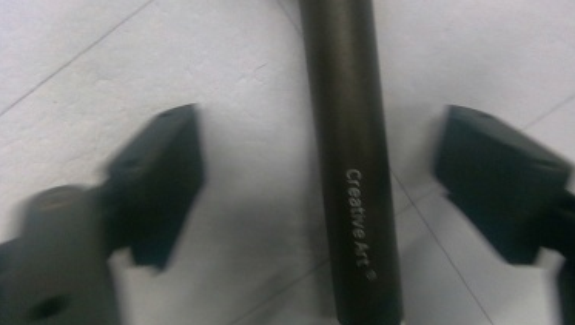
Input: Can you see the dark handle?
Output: Yes.
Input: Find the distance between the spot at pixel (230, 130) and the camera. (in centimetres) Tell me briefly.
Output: The spot at pixel (230, 130) is at a depth of 10 cm.
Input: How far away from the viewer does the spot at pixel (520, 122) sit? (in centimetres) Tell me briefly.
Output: Measured from the camera, the spot at pixel (520, 122) is 10 cm away.
